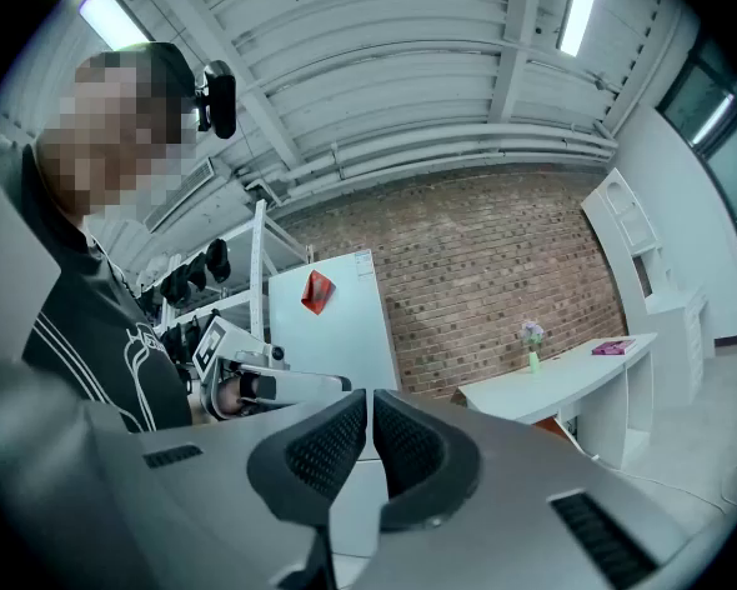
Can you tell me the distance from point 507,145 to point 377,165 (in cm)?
131.9

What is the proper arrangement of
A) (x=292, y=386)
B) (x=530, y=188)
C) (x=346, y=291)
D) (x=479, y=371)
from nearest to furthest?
(x=292, y=386), (x=346, y=291), (x=479, y=371), (x=530, y=188)

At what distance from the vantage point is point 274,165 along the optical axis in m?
1.433

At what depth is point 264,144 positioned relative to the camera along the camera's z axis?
131.3 cm

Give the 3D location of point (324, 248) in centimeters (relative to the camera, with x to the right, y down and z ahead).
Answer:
(-40.5, -42.9, 166.4)

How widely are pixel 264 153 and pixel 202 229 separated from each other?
115.7 cm

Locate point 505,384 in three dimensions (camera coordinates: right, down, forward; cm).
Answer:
(84.1, 55.0, 94.0)

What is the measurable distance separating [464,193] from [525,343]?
1.405 m

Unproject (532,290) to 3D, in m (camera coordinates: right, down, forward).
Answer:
(1.307, -0.035, 1.214)

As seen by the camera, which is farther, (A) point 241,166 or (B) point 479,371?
(A) point 241,166

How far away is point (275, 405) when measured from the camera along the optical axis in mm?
146

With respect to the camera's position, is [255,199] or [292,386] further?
[255,199]

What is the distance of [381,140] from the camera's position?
1283 mm

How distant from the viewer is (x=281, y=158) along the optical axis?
1.356 m

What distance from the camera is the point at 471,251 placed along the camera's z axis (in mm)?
1391

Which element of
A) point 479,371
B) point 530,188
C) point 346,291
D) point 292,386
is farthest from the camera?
point 530,188

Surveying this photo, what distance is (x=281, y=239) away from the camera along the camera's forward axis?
50.00 inches

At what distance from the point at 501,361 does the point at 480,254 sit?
84.5 centimetres

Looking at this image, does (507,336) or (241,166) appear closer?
(507,336)

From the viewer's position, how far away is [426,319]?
4.398 ft

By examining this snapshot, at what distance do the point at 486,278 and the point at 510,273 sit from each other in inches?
8.61

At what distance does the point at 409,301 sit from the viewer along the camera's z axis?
139.9 centimetres

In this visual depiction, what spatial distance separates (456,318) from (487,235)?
76.9 cm
